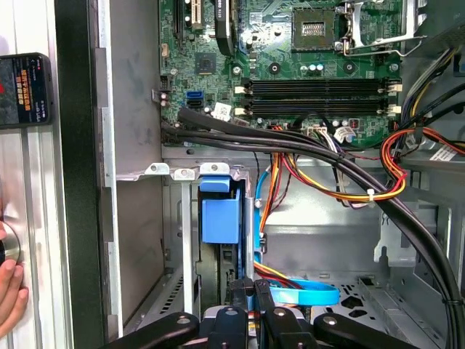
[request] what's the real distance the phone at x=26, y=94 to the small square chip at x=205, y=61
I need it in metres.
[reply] 0.209 m
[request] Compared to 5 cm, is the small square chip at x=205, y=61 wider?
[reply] no
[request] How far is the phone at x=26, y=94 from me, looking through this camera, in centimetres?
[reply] 32.2 cm
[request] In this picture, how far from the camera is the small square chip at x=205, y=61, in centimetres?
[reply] 29.8 cm
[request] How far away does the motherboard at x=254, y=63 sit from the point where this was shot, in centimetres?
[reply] 29.5 cm
